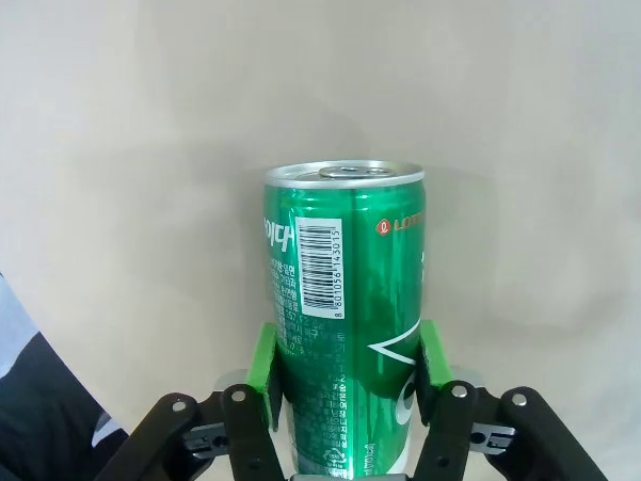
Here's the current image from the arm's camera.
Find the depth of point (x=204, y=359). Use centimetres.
Maybe 17.7 cm.
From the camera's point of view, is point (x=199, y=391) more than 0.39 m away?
No
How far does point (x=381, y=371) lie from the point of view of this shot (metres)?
Estimated at 0.116 m.
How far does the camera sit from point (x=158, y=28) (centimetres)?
Around 13.3 cm.
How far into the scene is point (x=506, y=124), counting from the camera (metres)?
0.133 m.
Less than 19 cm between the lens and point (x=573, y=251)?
Yes
